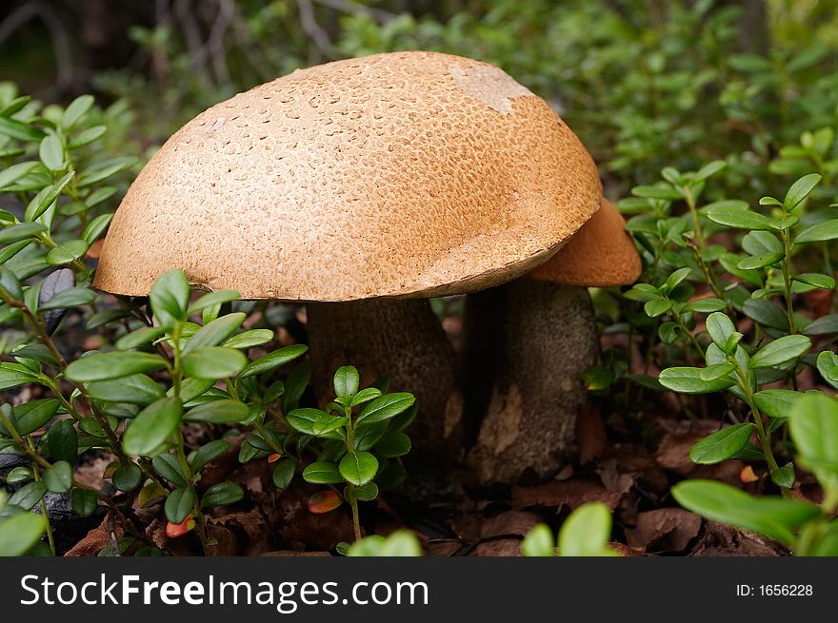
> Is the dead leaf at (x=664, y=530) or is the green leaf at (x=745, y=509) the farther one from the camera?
dead leaf
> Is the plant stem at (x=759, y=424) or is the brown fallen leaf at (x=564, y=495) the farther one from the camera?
brown fallen leaf
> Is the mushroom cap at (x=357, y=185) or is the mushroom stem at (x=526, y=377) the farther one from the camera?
mushroom stem
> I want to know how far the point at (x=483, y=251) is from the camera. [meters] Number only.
0.220
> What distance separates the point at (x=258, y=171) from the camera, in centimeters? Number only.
22.2
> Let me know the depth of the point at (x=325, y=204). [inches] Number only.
8.5
